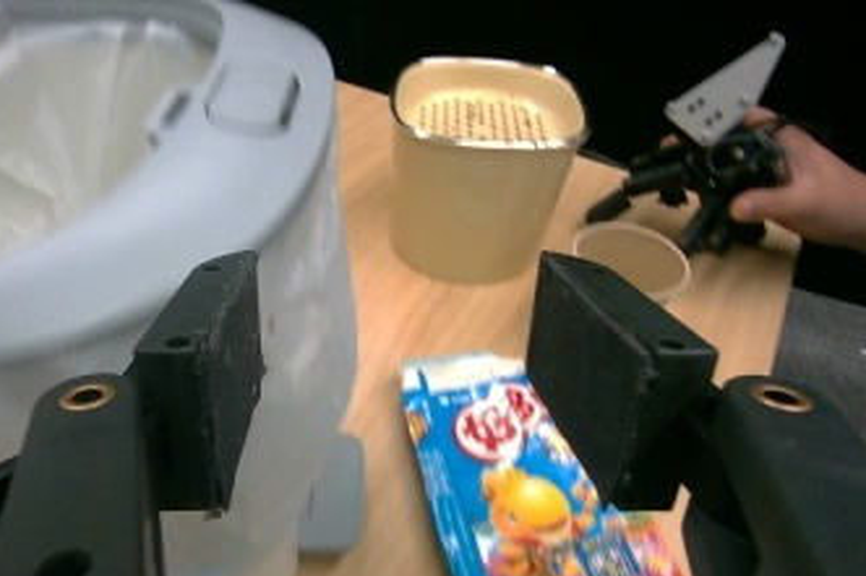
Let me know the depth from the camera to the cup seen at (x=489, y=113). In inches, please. about 18.1 in
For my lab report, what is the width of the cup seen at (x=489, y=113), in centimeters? about 12.3 cm
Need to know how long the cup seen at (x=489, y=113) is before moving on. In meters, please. about 0.184 m
